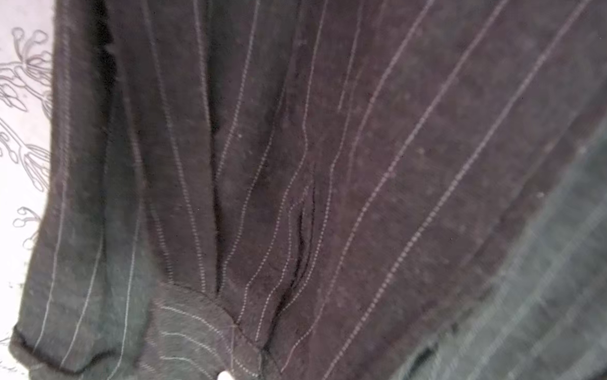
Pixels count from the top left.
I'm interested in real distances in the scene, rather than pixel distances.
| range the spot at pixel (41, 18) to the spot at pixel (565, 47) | 13 cm |
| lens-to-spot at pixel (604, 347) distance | 10 cm |
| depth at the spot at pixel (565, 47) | 7 cm |
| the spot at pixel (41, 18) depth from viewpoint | 11 cm |
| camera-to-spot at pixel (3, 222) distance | 13 cm |
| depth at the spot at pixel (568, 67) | 7 cm |
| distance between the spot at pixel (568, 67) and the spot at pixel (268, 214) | 8 cm |
